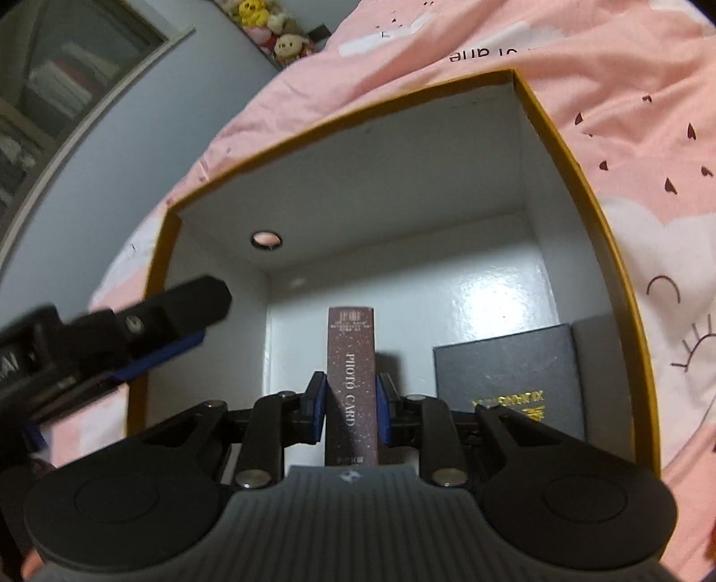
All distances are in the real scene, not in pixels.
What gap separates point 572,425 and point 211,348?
0.214 meters

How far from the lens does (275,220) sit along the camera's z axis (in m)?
0.214

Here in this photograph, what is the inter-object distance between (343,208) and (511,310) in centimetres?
12.1

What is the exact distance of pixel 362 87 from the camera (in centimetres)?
35.4

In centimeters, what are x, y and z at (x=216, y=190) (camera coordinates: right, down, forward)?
(-8.1, -6.7, 18.1)

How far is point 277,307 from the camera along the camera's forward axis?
0.882ft

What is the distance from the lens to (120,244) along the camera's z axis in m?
1.052

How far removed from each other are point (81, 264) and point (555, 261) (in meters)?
1.341

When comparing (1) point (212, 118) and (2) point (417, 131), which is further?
(1) point (212, 118)

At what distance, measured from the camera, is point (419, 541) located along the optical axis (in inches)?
1.64

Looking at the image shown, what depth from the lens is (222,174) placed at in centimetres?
17.1

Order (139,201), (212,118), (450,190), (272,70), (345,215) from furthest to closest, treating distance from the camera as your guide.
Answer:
(272,70) → (212,118) → (139,201) → (345,215) → (450,190)

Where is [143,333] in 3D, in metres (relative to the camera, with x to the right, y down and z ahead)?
(-0.064, 0.009, 0.089)

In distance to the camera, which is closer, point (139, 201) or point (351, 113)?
point (351, 113)

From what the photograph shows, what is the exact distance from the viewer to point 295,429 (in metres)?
0.094

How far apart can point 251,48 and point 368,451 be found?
208.6 cm

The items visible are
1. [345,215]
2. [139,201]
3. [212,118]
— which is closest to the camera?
[345,215]

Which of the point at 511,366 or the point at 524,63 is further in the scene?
the point at 524,63

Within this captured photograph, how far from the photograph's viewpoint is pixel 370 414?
12.3cm

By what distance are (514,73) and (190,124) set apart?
5.133 feet

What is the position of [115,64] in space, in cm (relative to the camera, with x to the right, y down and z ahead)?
(-112.3, -113.0, 97.4)

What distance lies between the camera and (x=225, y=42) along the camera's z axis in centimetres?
130.4

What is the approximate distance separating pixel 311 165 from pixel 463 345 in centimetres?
12.4
